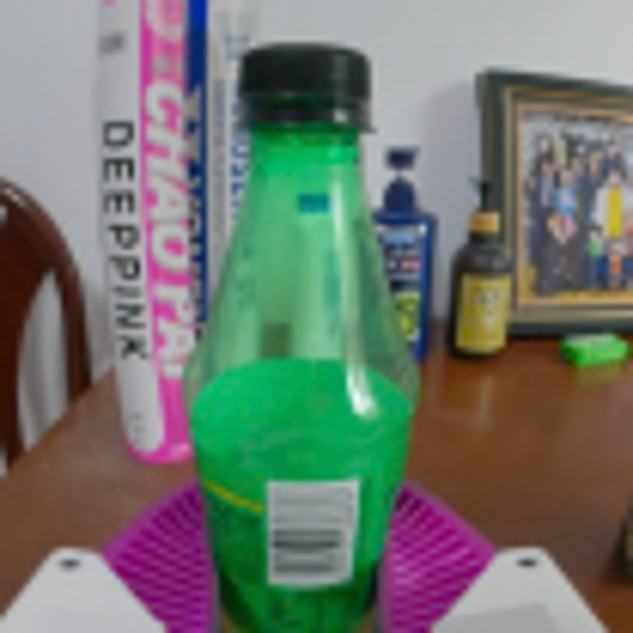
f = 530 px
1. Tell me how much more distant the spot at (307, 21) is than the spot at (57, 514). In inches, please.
12.2 in
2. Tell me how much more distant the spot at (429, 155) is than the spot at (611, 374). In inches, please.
5.6 in
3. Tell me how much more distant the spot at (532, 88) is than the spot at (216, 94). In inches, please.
8.2 in
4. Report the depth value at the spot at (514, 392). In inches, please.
21.1 in
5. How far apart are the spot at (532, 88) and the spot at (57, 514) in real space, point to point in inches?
27.8 in
